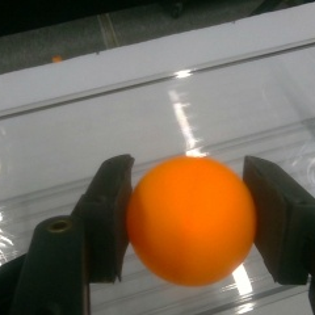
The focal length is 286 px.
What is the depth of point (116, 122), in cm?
20.6
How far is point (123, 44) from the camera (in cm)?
115.9
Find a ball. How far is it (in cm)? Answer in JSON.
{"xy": [189, 223], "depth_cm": 7.6}
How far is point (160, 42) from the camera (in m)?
0.244
